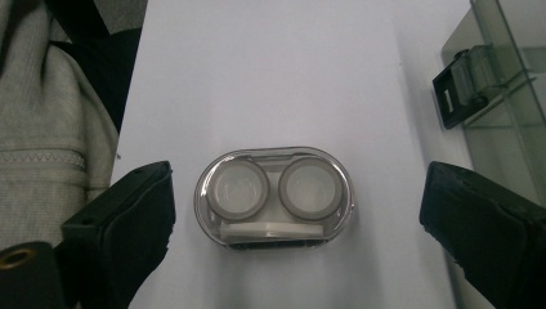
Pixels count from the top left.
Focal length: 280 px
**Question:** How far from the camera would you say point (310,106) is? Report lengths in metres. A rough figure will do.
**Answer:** That's 0.15 m.

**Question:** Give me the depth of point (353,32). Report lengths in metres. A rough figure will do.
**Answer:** It's roughly 0.16 m from the lens.

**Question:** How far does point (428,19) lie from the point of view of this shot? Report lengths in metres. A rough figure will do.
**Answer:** Around 0.16 m.

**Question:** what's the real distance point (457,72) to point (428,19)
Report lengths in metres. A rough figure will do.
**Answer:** Around 0.06 m.

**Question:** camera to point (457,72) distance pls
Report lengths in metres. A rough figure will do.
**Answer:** The depth is 0.12 m.

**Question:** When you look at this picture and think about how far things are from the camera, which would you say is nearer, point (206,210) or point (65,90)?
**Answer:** Closer: point (206,210)

